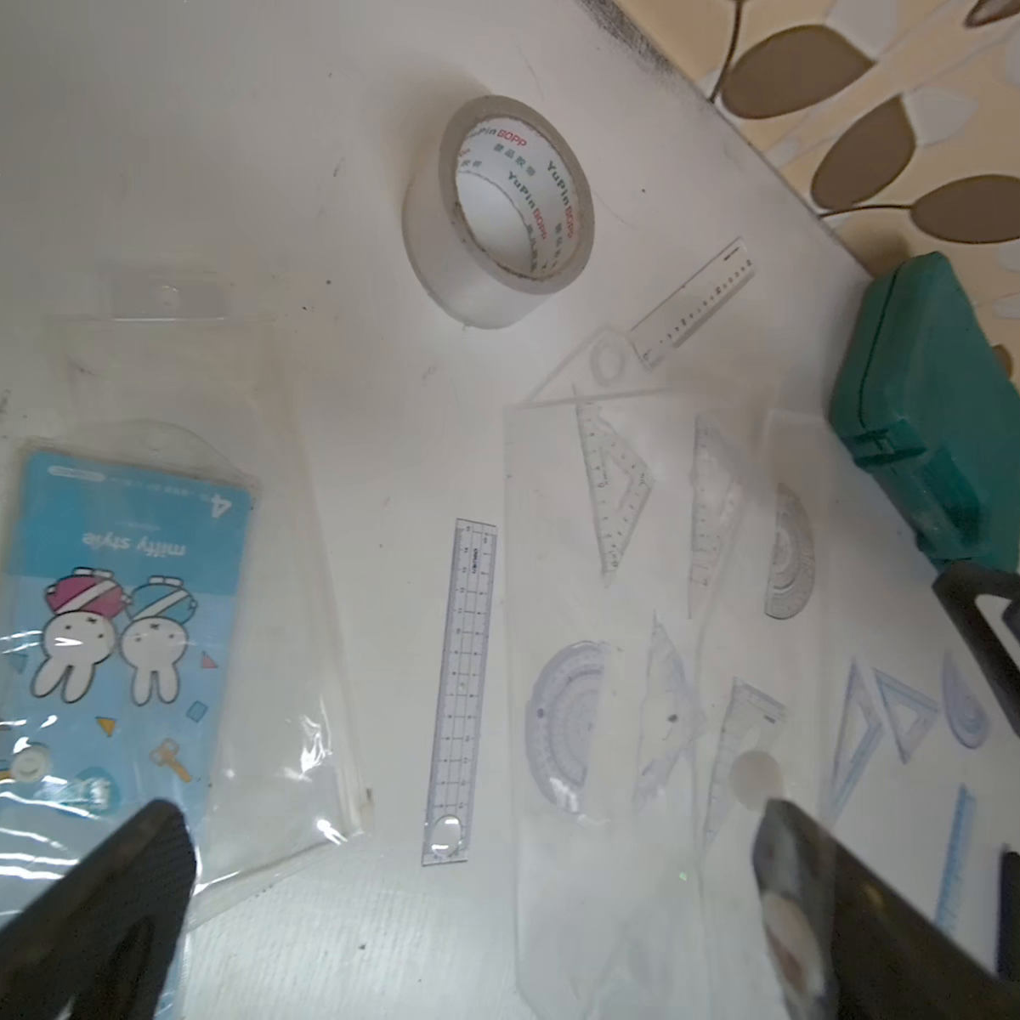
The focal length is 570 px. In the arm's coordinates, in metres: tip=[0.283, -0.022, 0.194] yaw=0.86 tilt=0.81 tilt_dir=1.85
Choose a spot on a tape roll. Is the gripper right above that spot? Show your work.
Tape roll: at (501, 206)
Spot straight below the gripper: (267, 699)
Offset right in the picture ≈ 0.115 m
Offset up in the picture ≈ 0.260 m
Picture right, in the arm's axes = (cos(yaw), sin(yaw)) = (cos(0.86), sin(0.86)) = (0.652, 0.758)
Picture up, in the arm's axes = (-sin(yaw), cos(yaw)) = (-0.758, 0.652)
Move = offset right × picture right + offset up × picture up = 0.115 × (0.652, 0.758) + 0.260 × (-0.758, 0.652) = (-0.122, 0.257) m
Goal = tip + move = (0.283, -0.022) + (-0.122, 0.257) = (0.161, 0.235) m
Length of the move = √((-0.122)² + 0.257²) = 0.284 m
Lined up (within 0.02 m)? 0.284 ≥ 0.02, so no
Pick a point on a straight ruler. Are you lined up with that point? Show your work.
Straight ruler: at (450, 805)
Spot straight below the gripper: (267, 699)
Offset right in the picture ≈ 0.092 m
Offset up in the picture ≈ -0.055 m
Picture right, in the arm's axes = (cos(yaw), sin(yaw)) = (cos(0.86), sin(0.86)) = (0.652, 0.758)
Picture up, in the arm's axes = (-sin(yaw), cos(yaw)) = (-0.758, 0.652)
Move = offset right × picture right + offset up × picture up = 0.092 × (0.652, 0.758) + (-0.055) × (-0.758, 0.652) = (0.102, 0.034) m
Goal = tip + move = (0.283, -0.022) + (0.102, 0.034) = (0.385, 0.012) m
Length of the move = √(0.102² + 0.034²) = 0.108 m
Lined up (within 0.02 m)? 0.108 ≥ 0.02, so no
